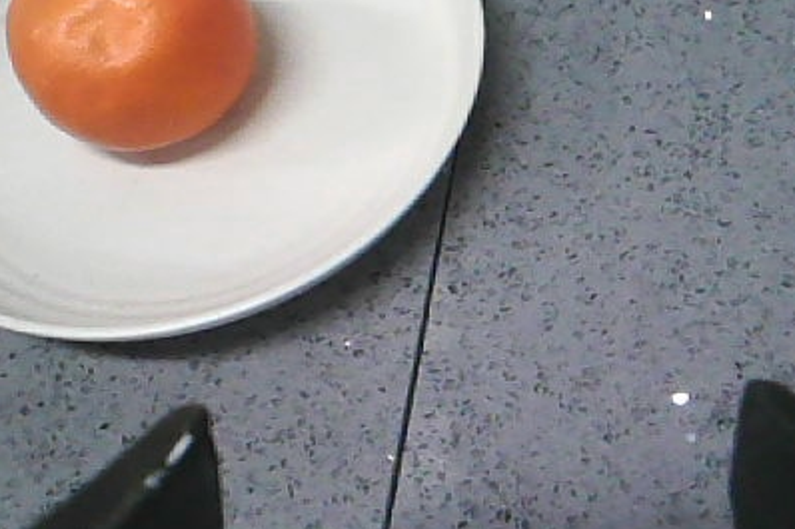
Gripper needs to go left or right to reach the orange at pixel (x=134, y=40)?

left

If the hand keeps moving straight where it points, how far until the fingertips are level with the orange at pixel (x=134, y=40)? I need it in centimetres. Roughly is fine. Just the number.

18

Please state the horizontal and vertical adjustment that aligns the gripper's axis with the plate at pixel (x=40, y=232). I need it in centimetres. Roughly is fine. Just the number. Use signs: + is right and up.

(-13, -4)

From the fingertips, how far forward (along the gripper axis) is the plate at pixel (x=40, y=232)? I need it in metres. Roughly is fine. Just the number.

0.18

